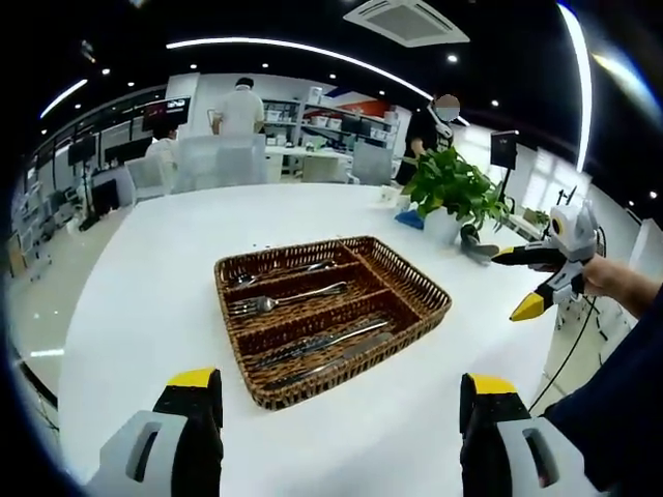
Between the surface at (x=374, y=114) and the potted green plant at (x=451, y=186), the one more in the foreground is the potted green plant at (x=451, y=186).
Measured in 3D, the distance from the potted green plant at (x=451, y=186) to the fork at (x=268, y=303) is 0.595 m.
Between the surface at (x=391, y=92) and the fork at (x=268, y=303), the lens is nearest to the fork at (x=268, y=303).
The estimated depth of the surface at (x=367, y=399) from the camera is 0.238 m.
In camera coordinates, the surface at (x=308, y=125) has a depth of 3.621 m.
